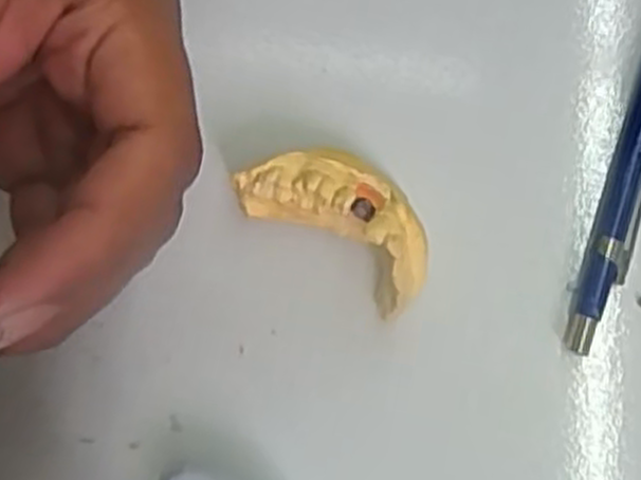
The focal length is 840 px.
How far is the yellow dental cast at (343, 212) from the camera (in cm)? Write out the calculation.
Edges: (245, 168), (417, 296)
Physical span ≈ 6.0 cm
Span in the image = √((417 - 245)² + (296 - 168)²) = 214 px
Distance from the camera = focal length × physical span / span in the image = 840 × 6.0 / 214 = 23.6 cm
